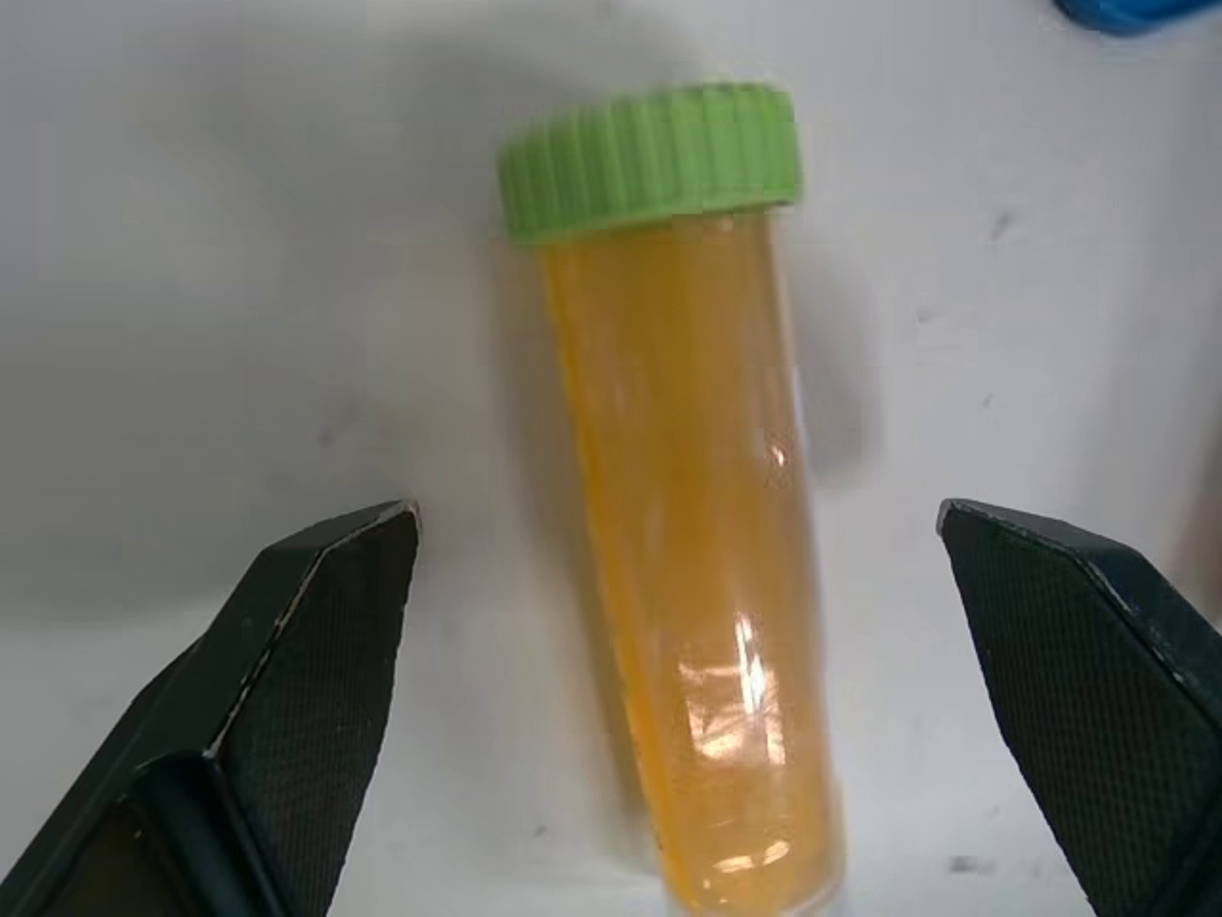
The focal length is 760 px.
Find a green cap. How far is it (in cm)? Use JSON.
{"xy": [634, 161], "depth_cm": 7.9}
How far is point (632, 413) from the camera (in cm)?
9.1
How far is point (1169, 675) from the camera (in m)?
0.062
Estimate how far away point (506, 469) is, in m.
0.110
